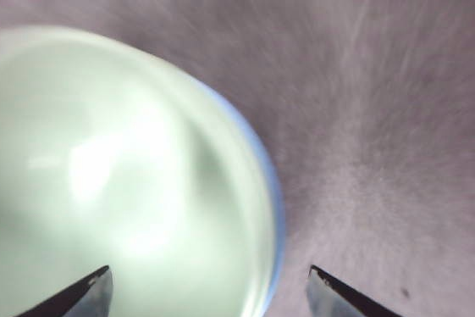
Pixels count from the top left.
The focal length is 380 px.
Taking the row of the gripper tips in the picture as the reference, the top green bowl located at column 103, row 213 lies above it.
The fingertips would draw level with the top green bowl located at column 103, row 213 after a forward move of 0.07 metres.
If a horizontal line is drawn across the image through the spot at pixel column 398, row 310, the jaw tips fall above it.
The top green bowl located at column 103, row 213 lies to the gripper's left.
